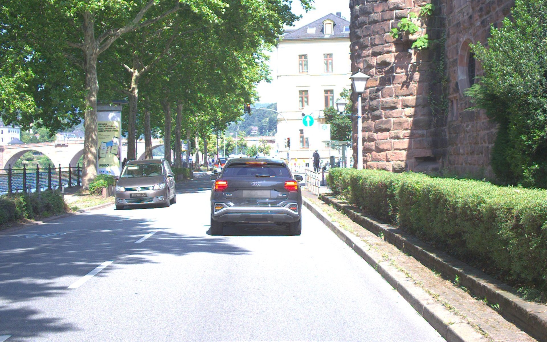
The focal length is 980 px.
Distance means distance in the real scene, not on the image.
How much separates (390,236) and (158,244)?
162 inches

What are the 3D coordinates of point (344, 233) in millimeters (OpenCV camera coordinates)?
(1438, 1300, 19269)

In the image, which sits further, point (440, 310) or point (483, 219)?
point (483, 219)

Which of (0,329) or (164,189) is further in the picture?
(164,189)

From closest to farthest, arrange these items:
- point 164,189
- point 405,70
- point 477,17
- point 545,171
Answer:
point 545,171 → point 164,189 → point 477,17 → point 405,70

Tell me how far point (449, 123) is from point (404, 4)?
506 cm

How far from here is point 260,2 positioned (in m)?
41.8

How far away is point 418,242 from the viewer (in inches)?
527

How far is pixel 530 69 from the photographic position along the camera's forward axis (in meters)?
20.9

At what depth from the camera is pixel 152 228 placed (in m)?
21.3

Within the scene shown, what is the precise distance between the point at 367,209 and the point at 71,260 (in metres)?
9.33

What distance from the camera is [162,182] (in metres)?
32.3

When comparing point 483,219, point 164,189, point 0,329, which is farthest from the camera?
point 164,189

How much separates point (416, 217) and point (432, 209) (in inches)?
59.4

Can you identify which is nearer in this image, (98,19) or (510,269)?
(510,269)

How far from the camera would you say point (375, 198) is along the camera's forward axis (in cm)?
2023

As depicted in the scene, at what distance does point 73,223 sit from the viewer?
24740 millimetres

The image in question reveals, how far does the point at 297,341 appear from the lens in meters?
8.04

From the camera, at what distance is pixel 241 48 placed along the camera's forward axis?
56174 millimetres

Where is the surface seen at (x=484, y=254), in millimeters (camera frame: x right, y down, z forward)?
(2222, 899, 10174)

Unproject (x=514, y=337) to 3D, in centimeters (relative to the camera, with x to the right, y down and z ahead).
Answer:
(183, 128, 739)

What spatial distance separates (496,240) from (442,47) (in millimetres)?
29795

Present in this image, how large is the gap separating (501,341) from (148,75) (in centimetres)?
4771
